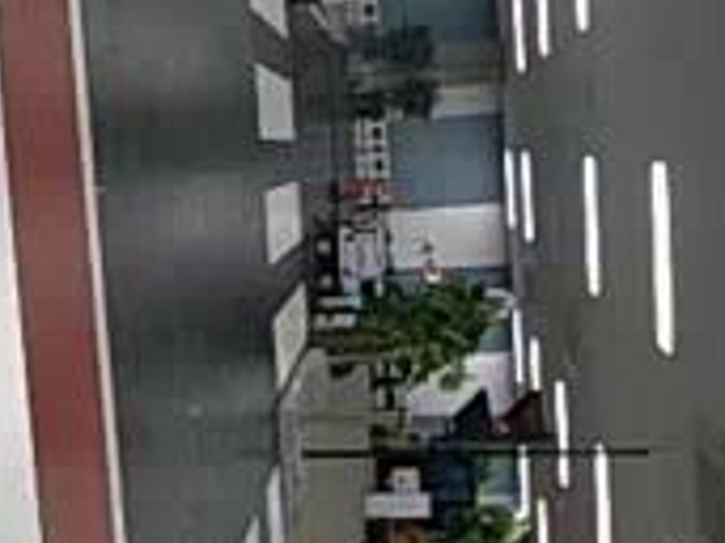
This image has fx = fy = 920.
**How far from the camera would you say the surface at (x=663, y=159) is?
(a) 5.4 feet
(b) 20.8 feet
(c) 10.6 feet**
b

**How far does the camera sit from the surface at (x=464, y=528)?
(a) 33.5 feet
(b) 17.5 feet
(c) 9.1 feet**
a

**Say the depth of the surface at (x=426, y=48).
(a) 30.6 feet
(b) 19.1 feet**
a

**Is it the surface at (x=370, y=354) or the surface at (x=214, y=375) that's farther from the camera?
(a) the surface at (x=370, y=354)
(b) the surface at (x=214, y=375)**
a

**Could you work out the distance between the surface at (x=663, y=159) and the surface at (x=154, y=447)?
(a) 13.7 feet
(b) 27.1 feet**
a

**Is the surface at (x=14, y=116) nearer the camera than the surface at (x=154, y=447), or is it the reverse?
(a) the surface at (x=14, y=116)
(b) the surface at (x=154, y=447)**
a

